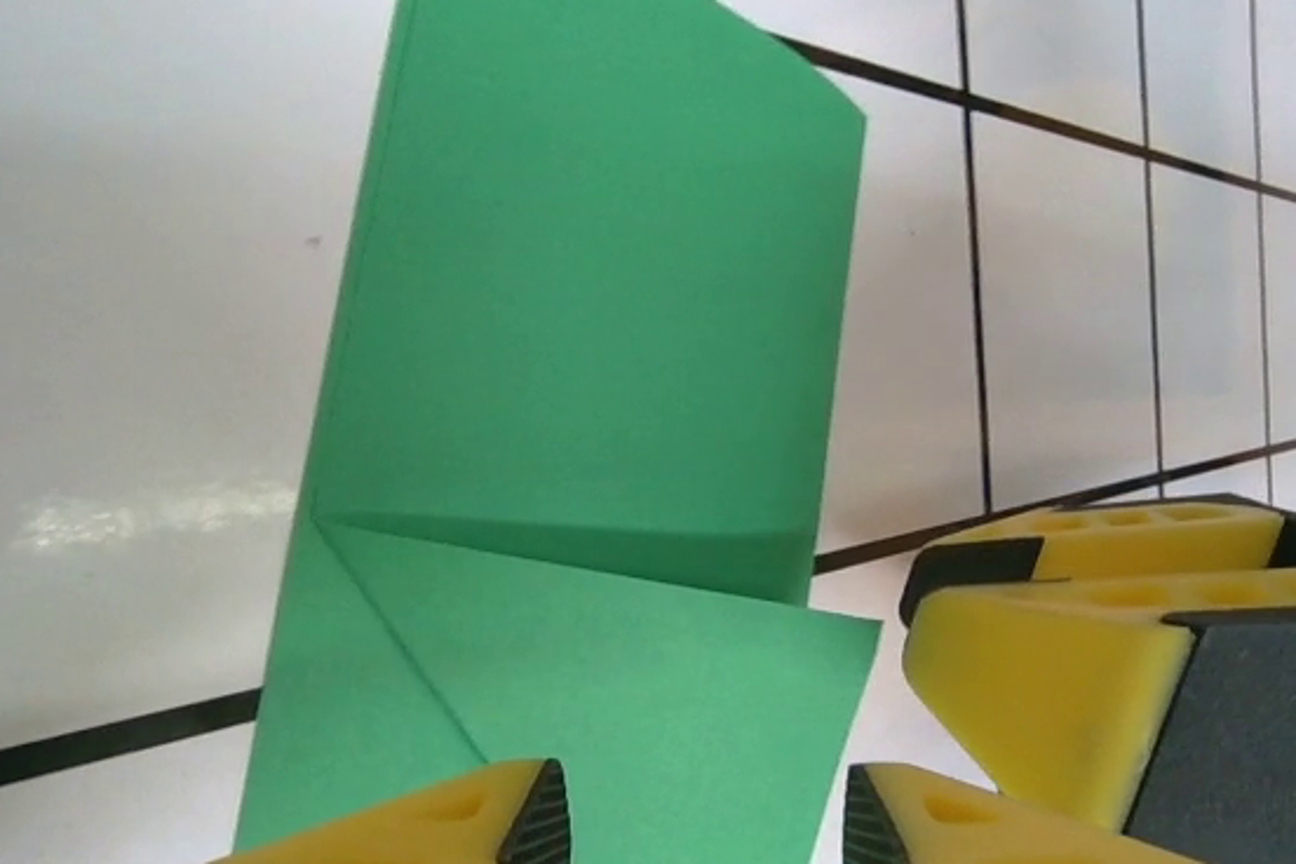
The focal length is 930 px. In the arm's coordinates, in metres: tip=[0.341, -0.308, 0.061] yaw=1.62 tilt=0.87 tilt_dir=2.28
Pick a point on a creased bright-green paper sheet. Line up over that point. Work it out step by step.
Creased bright-green paper sheet: pixel (552, 541)
Where the gripper would land: (456, 714)
Error right in the picture: about 0.015 m
Error up in the picture: about 0.024 m
Picture right, in the arm's axes = (cos(yaw), sin(yaw)) = (cos(1.62), sin(1.62)) = (-0.049, 0.999)
Picture up, in the arm's axes = (-sin(yaw), cos(yaw)) = (-0.999, -0.049)
Move = error right * picture right + error up * picture up = 0.015 * (-0.049, 0.999) + 0.024 * (-0.999, -0.049) = (-0.025, 0.014) m
Target = tip + move = (0.341, -0.308) + (-0.025, 0.014) = (0.316, -0.294) m
Length of the move = sqrt((-0.025)^2 + 0.014^2) = 0.029 m
Already lined up (within 0.02 m)? 0.029 >= 0.02, so no
